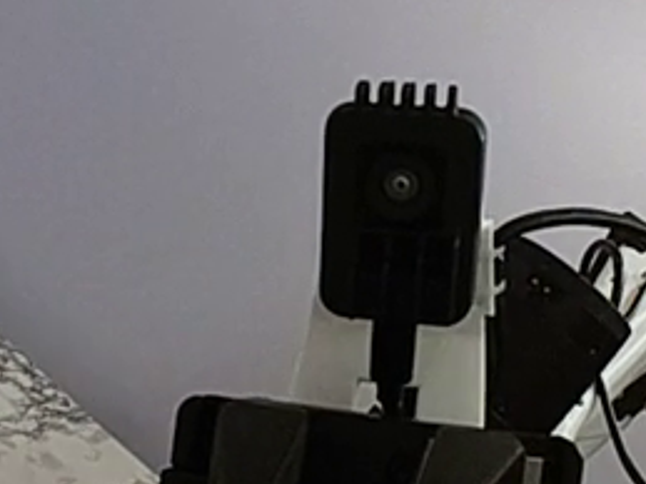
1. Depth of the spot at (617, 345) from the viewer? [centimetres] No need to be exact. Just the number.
27
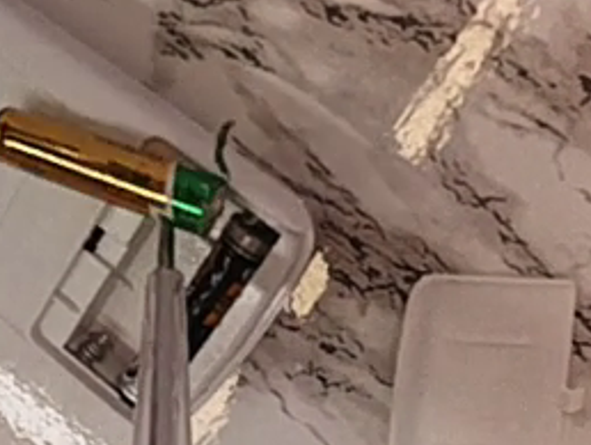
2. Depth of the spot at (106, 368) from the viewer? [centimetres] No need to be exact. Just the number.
15
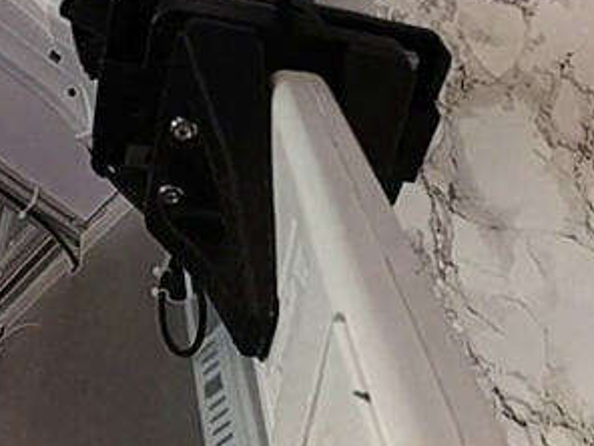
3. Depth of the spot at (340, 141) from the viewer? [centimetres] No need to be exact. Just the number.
14
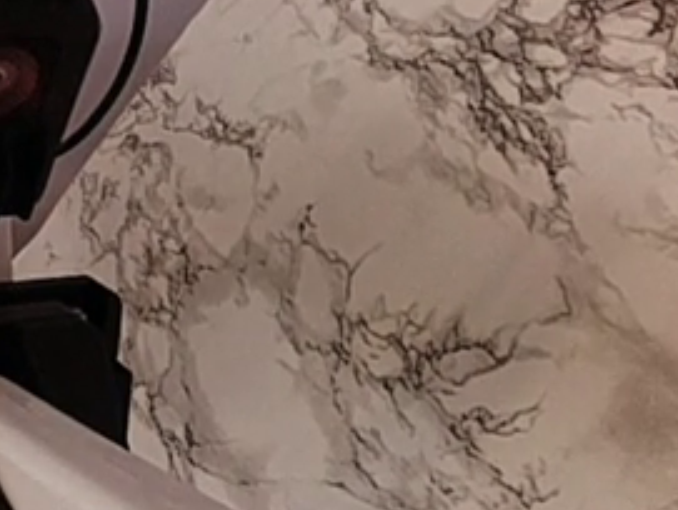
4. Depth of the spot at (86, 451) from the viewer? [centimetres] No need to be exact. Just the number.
13
